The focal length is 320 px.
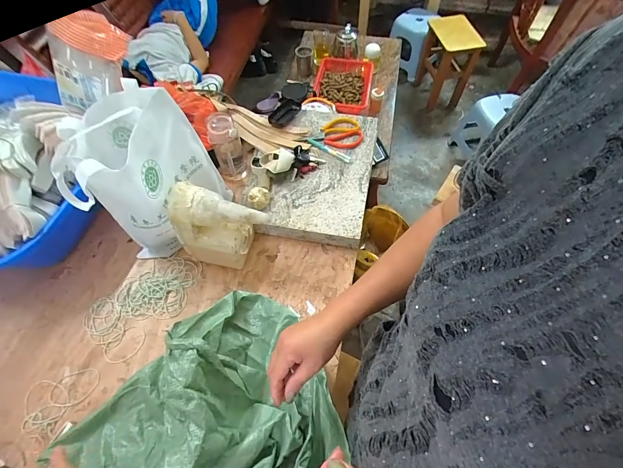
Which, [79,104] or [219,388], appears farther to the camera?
[79,104]

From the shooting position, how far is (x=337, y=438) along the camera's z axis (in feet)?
1.704

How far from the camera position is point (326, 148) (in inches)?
32.91

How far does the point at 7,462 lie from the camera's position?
558 millimetres

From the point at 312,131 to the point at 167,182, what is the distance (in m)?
0.421

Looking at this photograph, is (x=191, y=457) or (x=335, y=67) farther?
(x=335, y=67)

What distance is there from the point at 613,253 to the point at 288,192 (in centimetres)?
66.5

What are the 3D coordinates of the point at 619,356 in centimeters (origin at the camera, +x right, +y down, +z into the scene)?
(13.3, 5.3, 13.6)

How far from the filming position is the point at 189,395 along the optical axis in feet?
1.448

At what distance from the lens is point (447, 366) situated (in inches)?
7.42

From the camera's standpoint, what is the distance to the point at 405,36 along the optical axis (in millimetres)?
2083

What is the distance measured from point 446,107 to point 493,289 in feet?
6.987

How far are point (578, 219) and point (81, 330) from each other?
2.724 feet

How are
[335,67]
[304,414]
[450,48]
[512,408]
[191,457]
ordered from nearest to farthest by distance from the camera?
[512,408], [191,457], [304,414], [335,67], [450,48]

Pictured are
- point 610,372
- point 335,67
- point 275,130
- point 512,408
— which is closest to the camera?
point 610,372

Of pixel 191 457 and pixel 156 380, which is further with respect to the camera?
pixel 156 380

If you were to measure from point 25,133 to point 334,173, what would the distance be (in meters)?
0.644

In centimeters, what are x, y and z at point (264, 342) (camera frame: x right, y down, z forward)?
(-9.4, 21.5, 62.6)

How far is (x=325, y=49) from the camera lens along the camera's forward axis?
1499mm

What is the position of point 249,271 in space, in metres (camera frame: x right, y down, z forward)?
(-0.143, 0.086, 0.726)

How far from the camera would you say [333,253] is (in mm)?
745

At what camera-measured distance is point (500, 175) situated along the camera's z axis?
0.209m

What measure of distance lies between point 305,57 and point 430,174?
90.7 cm
